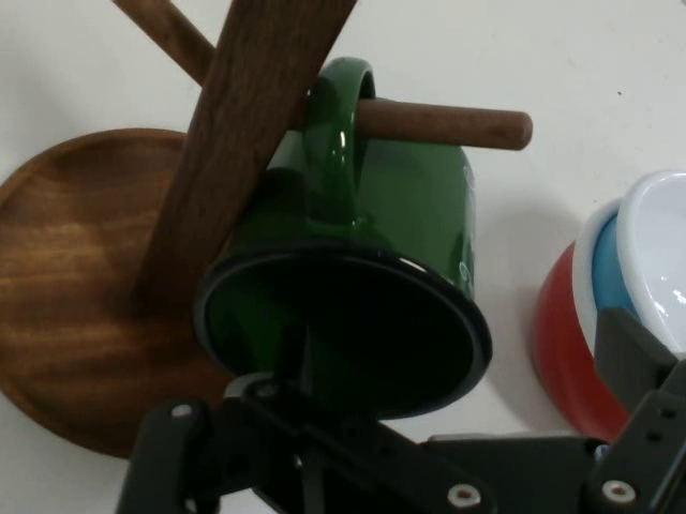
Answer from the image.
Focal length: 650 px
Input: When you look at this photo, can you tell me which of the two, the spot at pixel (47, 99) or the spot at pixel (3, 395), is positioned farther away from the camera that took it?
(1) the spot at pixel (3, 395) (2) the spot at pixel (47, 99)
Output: (2)
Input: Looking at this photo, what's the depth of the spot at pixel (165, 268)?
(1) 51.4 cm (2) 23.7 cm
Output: (2)
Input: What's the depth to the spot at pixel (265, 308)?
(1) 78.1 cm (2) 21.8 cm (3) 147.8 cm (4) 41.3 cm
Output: (2)
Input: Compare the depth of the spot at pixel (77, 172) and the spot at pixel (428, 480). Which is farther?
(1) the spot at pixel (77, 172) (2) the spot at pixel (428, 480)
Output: (1)
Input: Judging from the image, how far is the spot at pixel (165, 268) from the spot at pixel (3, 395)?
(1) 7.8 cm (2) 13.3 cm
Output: (1)
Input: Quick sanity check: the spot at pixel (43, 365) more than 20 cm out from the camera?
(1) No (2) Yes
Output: (2)
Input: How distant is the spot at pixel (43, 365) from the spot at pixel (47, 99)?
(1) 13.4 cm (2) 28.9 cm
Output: (1)
